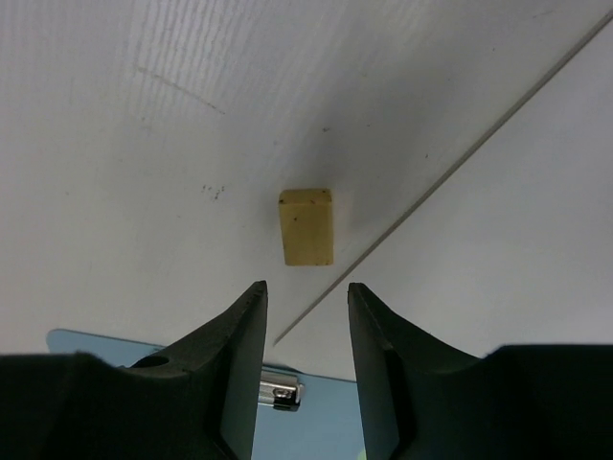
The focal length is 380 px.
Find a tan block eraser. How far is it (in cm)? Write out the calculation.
Location: (306, 226)
Endpoints: (305, 188), (308, 265)
Size in the image = sqrt((308 - 305)^2 + (265 - 188)^2) = 77 px
Actual size ≈ 3.4 cm
Depth = focal length * actual size / size in the image = 380 * 3.4 / 77 = 16.8 cm
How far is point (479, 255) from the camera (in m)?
0.174
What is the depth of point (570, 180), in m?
0.150
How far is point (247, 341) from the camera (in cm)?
10.1
